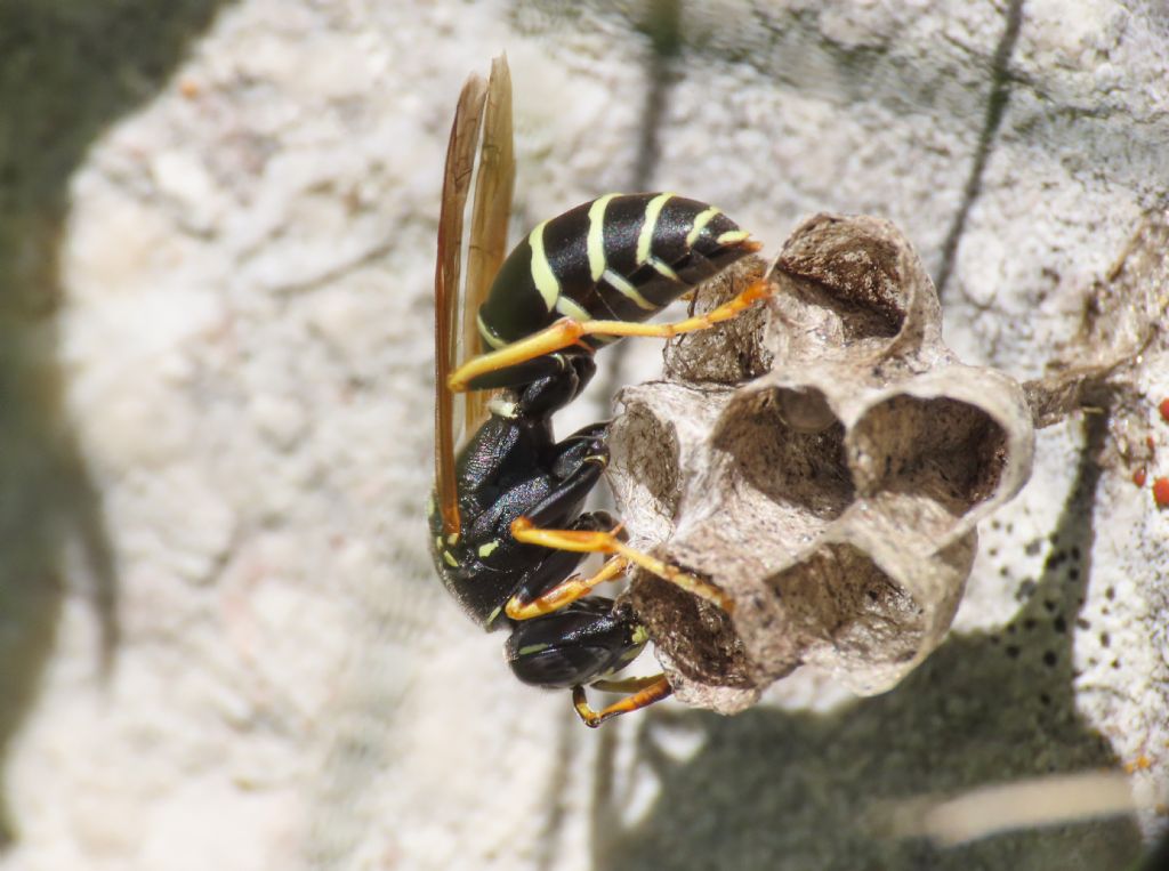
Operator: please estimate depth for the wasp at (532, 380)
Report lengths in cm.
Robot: 5.1 cm
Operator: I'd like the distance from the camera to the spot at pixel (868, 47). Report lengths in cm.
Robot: 5.4 cm
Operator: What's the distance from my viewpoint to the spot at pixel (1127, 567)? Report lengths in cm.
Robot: 5.1 cm
